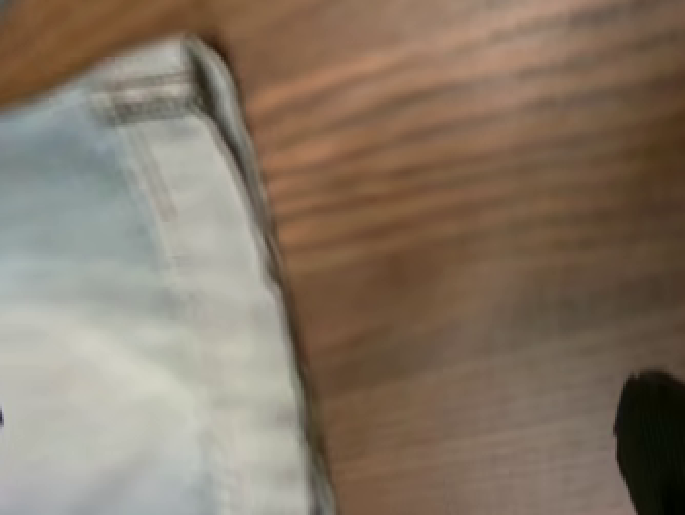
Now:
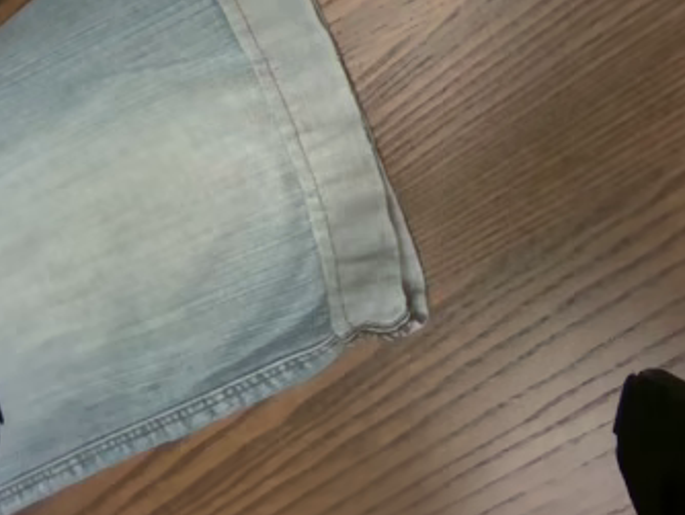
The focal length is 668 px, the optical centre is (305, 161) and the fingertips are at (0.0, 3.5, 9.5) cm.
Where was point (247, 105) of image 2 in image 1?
[168, 346]
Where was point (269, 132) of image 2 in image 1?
[191, 385]
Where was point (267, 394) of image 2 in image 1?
out of view
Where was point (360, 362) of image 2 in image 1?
out of view
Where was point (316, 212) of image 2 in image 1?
[229, 494]
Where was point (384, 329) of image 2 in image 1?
out of view
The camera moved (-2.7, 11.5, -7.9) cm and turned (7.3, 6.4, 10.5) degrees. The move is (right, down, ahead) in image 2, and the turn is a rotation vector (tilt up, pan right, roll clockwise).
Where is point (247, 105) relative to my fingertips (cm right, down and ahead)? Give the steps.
In image 1: (168, 346)
Lens distortion: small
With the camera's turn undone = (168, 346) rotated by (-7.3, -6.4, -10.5) degrees = (127, 479)
Parallax in y = 479 - 105 = 374 px
Pixels from centre = 479 - 161 = 318 px
Depth = (focal length * move down - pixels from centre * move ahead) / parallax = (668 * 11.5 - 318 * (-7.9)) / 374 = (7682 - (-2512.2)) / 374 = 10194.2 / 374 = 27.3 cm
Right of the camera = (x - centre x) * depth / focal length = (247 - 305) * 27.3 / 668 = -2.4 cm
Down from the camera = (y - centre y) * depth / focal length = (105 - 161) * 27.3 / 668 = -2.3 cm
From the fingertips = (right, down, depth) - fingertips = (-2.4, -2.3, 27.3) - (0.0, 3.5, 9.5) = (-2.4, -5.8, 17.8) cm
Between the fingers? no
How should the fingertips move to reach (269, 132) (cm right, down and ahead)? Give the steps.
In image 1: (191, 385)
Lens distortion: small
With the camera's turn undone = (191, 385) rotated by (-7.3, -6.4, -10.5) degrees = (159, 517)
Parallax in y = 517 - 132 = 385 px
Pixels from centre = 517 - 161 = 356 px
Depth = (focal length * move down - pixels from centre * move ahead) / parallax = (668 * 11.5 - 356 * (-7.9)) / 385 = (7682 - (-2812.4)) / 385 = 10494.4 / 385 = 27.3 cm
Right of the camera = (x - centre x) * depth / focal length = (269 - 305) * 27.3 / 668 = -1.5 cm
Down from the camera = (y - centre y) * depth / focal length = (132 - 161) * 27.3 / 668 = -1.2 cm
From the fingertips = (right, down, depth) - fingertips = (-1.5, -1.2, 27.3) - (0.0, 3.5, 9.5) = (-1.5, -4.7, 17.8) cm
Between the fingers? no
